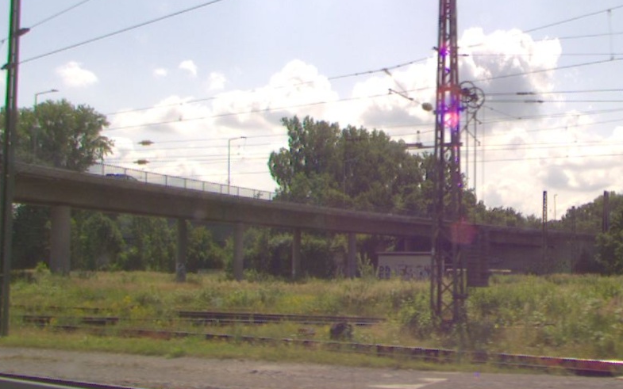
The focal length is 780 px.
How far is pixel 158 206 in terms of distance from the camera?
240ft

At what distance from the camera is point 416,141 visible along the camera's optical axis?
80.6ft

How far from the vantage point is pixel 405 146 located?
24946mm

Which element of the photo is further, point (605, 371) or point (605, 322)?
point (605, 322)

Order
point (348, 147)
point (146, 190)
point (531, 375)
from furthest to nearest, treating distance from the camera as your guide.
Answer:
point (146, 190)
point (348, 147)
point (531, 375)

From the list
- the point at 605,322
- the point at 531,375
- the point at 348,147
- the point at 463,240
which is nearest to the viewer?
the point at 531,375

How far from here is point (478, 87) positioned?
20667mm

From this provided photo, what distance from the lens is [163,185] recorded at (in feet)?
228

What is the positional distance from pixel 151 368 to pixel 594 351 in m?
8.75

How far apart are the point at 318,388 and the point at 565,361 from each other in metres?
5.48

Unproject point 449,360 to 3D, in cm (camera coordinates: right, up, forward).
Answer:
(251, -290, 1384)

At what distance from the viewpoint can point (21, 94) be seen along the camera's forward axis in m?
20.3

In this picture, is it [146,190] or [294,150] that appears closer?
[294,150]

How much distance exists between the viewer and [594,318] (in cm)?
1842

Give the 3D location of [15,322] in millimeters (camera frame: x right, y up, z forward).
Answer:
(-7313, -3160, 21317)

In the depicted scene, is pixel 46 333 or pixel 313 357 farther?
pixel 46 333

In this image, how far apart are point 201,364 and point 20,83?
9.85 meters

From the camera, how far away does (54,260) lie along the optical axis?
64.7 metres

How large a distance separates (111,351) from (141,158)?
53.8 ft

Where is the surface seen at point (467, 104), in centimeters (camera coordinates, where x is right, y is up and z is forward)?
(421, 232, 2068)

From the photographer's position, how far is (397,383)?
11289 mm

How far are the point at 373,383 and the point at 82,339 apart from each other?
817 centimetres

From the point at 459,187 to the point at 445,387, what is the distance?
10824mm
